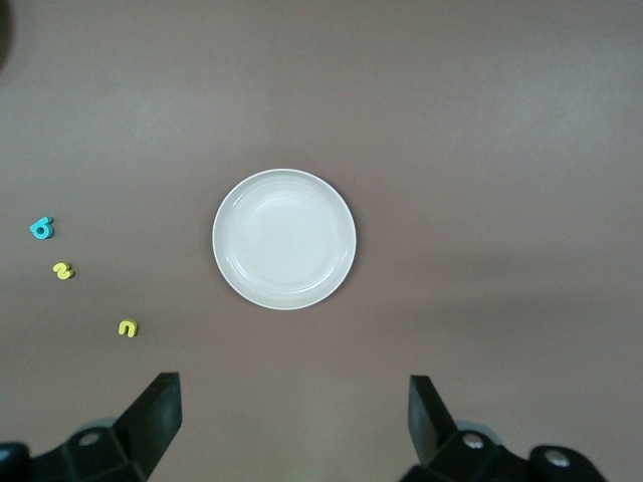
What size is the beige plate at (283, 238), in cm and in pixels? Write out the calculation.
Physical span ≈ 19.8 cm
Opposite edges: (212, 239), (356, 239)
Span in the image = 356 − 212 = 144 px
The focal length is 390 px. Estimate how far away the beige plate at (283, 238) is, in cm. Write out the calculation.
Distance from the camera = focal length × physical span / span in the image = 390 × 19.8 / 144 = 53.6 cm
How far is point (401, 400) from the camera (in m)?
0.61
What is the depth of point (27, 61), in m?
0.52
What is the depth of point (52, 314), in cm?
58.7
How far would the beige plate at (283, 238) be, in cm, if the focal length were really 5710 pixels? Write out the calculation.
Distance from the camera = focal length × physical span / span in the image = 5710 × 19.8 / 144 = 785.1 cm
